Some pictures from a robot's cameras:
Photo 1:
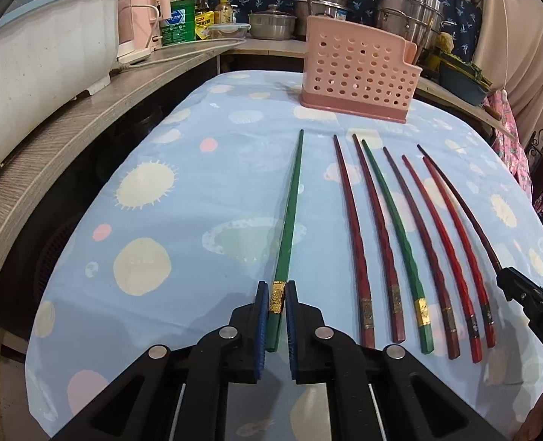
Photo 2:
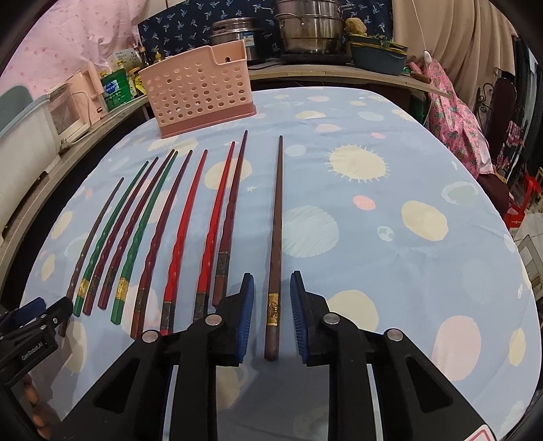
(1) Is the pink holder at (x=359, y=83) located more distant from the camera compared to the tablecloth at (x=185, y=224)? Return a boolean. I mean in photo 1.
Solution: true
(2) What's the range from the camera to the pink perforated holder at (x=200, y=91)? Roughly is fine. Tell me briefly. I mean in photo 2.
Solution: Depth: 282 mm.
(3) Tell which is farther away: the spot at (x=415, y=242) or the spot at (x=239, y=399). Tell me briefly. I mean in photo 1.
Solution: the spot at (x=415, y=242)
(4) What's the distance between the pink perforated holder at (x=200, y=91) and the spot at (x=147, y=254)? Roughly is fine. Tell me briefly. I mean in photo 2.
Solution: About 281 mm.
